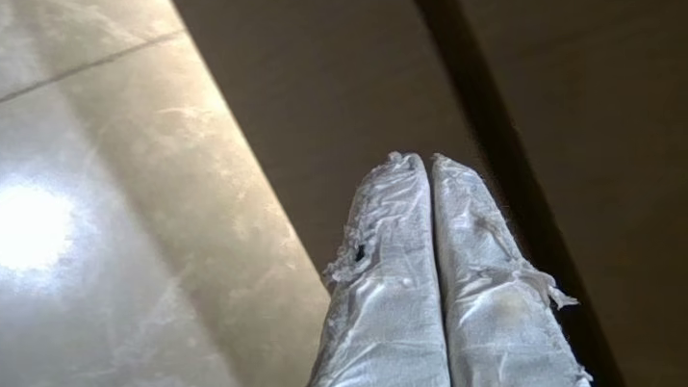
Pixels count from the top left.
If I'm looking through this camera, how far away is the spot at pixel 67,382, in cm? 64.8 centimeters
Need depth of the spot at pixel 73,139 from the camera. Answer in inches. 26.7 inches
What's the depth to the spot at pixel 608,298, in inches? 13.1 inches
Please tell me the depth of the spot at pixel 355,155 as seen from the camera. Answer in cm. 44.9 centimeters
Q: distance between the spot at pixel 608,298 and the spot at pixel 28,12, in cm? 63.1 centimeters
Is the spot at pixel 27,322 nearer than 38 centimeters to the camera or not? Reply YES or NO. NO
